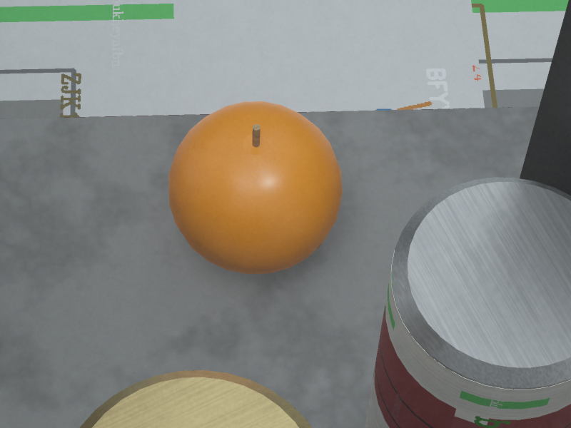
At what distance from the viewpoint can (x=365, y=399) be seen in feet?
1.855

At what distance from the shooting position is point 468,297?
0.448 meters

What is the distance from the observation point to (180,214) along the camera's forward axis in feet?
1.842

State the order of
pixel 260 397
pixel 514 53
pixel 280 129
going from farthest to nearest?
pixel 514 53 → pixel 280 129 → pixel 260 397

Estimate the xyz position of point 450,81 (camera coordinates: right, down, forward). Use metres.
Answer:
(0.063, -0.051, 0.634)

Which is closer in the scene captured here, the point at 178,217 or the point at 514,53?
the point at 178,217

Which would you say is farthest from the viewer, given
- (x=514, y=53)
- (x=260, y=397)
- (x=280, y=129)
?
(x=514, y=53)

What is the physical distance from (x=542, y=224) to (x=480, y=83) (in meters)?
0.181

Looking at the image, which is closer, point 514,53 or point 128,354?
point 128,354

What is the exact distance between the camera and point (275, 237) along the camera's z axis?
55.1cm

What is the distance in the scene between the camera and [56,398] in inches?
22.16

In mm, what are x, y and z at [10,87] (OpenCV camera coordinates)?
(-104, -48, 628)

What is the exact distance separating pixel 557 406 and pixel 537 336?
0.026 meters

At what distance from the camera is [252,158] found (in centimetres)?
54.9

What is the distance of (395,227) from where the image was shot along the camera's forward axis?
601 millimetres

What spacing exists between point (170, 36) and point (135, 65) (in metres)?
0.019

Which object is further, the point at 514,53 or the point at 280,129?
the point at 514,53

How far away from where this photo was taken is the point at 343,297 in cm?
58.6

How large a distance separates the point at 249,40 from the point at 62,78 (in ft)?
0.241

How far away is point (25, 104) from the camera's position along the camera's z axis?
2.047 feet

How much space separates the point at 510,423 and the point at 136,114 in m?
0.223

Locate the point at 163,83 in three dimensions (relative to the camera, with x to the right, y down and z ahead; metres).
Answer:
(-0.046, -0.050, 0.630)

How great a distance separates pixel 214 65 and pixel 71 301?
11.3 cm
